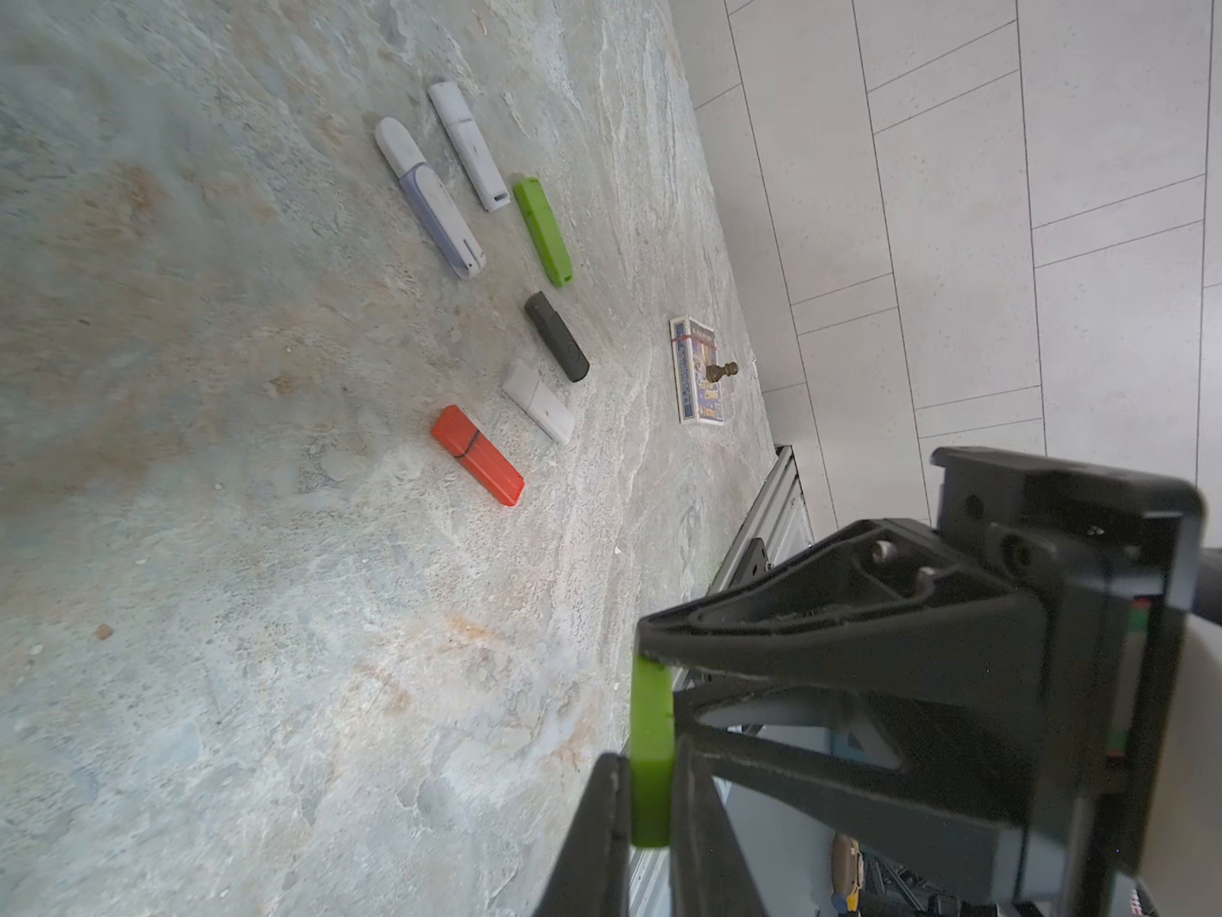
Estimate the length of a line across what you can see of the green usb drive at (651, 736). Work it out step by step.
Actual span ≈ 3.6 cm
Endpoints: (651, 661), (651, 847)
Span in the image = 847 − 661 = 186 px
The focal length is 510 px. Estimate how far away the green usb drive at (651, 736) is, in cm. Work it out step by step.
Depth = focal length × actual span ÷ span in the image = 510 × 3.6 ÷ 186 = 9.9 cm
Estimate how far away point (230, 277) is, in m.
0.169
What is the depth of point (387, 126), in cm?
22.0
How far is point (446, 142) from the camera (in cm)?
25.5
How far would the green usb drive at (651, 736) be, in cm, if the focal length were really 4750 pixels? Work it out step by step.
Depth = focal length × actual span ÷ span in the image = 4750 × 3.6 ÷ 186 = 91.9 cm
